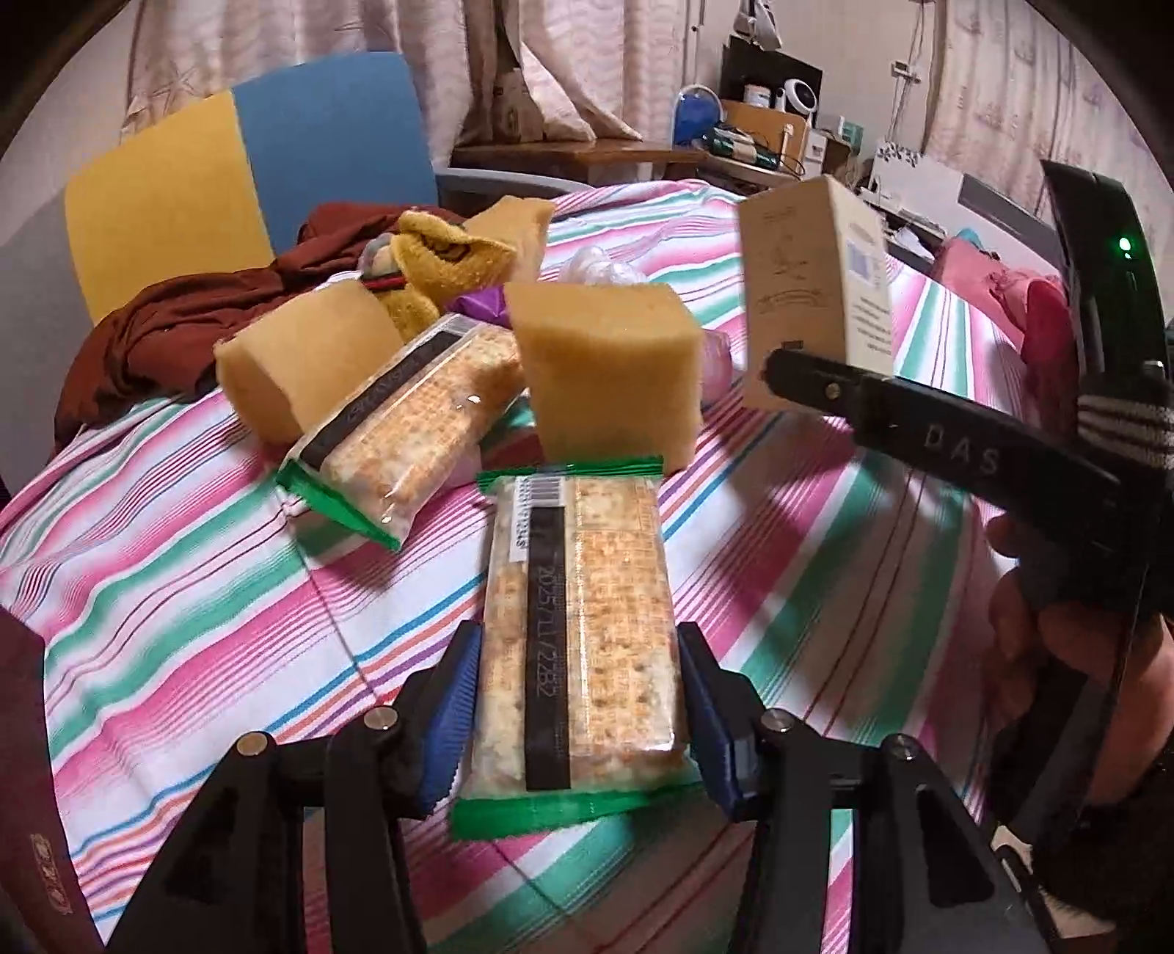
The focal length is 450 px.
Prompt: Could you tell me how far apart the cracker packet at (580, 707) and the tan sponge block at (609, 356) really are? Reply in plain English.
Response: Somewhere around 90 millimetres.

Prompt: Of the tan sponge block at (609, 356) and the cracker packet at (580, 707), which one is farther from the camera? Reply in plain English.
Response: The tan sponge block lies farther out.

Prompt: The tan sponge block at (609, 356) less wide than 40 millimetres?
Response: No

